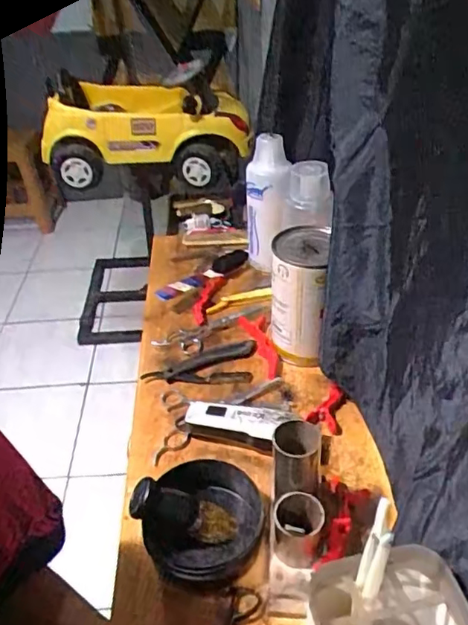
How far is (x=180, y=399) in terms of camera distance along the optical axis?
0.59 metres

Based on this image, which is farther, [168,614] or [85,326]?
[85,326]

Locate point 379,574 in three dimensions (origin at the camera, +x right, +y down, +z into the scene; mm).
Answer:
(91, 165, 341)

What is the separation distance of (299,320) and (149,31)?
2.31 m

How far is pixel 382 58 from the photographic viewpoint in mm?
472

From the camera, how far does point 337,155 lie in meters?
0.53

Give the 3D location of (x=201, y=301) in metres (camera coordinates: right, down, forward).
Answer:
(-0.044, -0.015, 0.729)

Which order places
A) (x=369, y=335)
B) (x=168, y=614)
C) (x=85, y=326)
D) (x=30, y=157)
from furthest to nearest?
(x=30, y=157), (x=85, y=326), (x=369, y=335), (x=168, y=614)

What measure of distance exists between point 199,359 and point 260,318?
0.09 meters

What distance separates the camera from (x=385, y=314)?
49.7 cm

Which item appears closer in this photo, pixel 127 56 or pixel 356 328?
pixel 356 328

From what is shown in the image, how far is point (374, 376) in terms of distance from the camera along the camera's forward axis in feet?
1.67

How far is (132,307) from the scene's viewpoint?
224.0 cm

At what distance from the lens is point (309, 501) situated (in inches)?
16.60

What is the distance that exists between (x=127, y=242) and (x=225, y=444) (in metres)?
2.23

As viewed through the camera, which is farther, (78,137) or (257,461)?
(78,137)

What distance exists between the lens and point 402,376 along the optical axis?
18.29 inches

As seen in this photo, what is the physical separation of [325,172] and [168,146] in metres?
1.25

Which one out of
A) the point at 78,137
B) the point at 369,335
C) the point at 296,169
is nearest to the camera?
the point at 369,335

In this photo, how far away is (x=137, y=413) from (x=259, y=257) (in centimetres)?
30.8

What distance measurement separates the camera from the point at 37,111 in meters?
2.47

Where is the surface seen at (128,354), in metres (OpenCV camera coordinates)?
(-0.389, 0.155, 1.988)

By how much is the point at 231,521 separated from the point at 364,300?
0.768 feet
